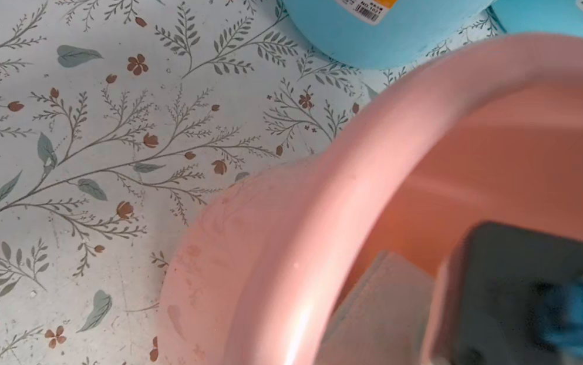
Question: At what distance from the camera does the surface at <122, 278> appear, in meters?
Answer: 0.259 metres

Question: At what distance from the camera does the surface at <167, 183> appear, in meters?
Answer: 0.285 metres

Question: At what distance from the camera does the surface at <471, 35> appear, in meters?
Answer: 0.426 metres

Question: At what distance from the camera does the surface at <424, 46> appear, in meters?
Answer: 0.337 metres

Question: At what distance from the camera does the surface at <125, 85> appear, in meters?
Answer: 0.293 metres

Question: At what distance from the camera does the surface at <83, 113> appear, in meters?
Answer: 0.276 metres

Question: distance the surface at <122, 278> and the surface at <424, 46>
Measure in meters.
Answer: 0.286 metres

Question: How far would I have to move to get from the surface at <471, 35> to the surface at <167, 183> in a straight line, in meters?
Answer: 0.335 metres

